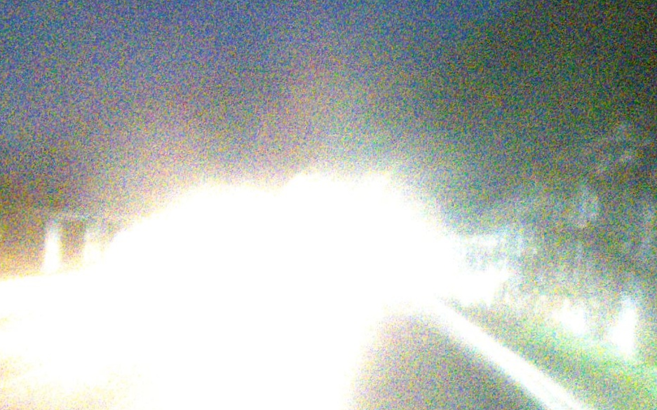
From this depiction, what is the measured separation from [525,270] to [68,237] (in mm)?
11096

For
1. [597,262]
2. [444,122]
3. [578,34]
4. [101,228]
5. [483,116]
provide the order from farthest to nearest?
[444,122]
[483,116]
[101,228]
[578,34]
[597,262]

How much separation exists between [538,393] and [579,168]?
8.65 meters

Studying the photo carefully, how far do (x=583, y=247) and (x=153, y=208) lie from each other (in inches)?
1129

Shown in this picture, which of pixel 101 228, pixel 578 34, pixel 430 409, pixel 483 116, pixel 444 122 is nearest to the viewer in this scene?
pixel 430 409

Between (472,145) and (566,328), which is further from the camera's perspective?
(472,145)

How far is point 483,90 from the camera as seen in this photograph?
163 ft

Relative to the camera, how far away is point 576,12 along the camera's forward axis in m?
30.9

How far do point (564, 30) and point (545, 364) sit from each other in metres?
16.5

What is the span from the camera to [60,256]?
26846 mm

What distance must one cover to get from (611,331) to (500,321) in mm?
5945

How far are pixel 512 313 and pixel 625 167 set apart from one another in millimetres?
6681

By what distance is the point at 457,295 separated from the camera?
30674 mm

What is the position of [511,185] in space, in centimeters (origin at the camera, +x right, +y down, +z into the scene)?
(453, -46, 2787)

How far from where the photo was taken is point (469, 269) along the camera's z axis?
111 ft

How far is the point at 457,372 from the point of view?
45.5 ft

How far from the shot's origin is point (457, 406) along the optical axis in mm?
10631

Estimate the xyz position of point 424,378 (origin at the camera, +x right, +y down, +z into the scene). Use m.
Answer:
(1.12, 1.93, 13.05)

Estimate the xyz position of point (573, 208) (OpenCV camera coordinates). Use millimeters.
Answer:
(4184, 51, 19116)

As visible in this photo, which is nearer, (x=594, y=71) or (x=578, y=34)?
(x=578, y=34)

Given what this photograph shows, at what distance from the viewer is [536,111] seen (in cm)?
4570

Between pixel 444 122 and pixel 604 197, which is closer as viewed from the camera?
pixel 604 197

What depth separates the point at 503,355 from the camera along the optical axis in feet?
52.4
